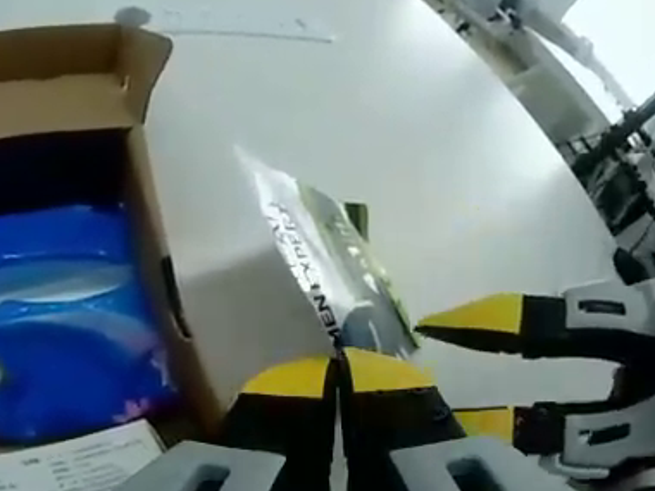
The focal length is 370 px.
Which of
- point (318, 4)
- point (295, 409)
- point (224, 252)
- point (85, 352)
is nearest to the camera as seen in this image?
point (295, 409)

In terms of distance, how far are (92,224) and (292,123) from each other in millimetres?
209

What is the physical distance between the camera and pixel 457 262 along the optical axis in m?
0.313

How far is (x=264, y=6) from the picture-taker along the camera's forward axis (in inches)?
15.35

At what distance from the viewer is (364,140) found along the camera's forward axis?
337mm

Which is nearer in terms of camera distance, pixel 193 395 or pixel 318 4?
pixel 193 395

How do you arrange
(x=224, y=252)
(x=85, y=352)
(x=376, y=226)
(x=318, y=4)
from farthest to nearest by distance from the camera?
(x=318, y=4), (x=376, y=226), (x=224, y=252), (x=85, y=352)

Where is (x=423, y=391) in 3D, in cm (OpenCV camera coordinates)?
(2.4, 3.8, 8.7)

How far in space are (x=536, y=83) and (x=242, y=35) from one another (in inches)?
82.89

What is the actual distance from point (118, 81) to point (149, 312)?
0.163 metres

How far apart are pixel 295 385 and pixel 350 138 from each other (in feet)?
0.896

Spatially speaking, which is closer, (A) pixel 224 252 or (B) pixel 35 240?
(B) pixel 35 240

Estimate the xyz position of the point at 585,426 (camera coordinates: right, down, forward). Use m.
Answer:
(0.104, 0.080, 0.110)

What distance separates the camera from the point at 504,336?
5.68 inches

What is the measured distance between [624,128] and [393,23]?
2.241 ft

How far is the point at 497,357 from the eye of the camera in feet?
0.923

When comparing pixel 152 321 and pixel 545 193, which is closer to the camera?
pixel 152 321

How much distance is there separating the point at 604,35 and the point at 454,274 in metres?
4.789

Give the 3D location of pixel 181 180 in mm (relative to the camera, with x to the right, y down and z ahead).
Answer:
(-99, -42, 232)

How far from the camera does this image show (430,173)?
35.9 centimetres

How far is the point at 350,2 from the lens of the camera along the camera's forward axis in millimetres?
516

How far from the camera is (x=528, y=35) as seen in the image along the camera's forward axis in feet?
5.448

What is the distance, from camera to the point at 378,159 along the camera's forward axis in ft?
1.091
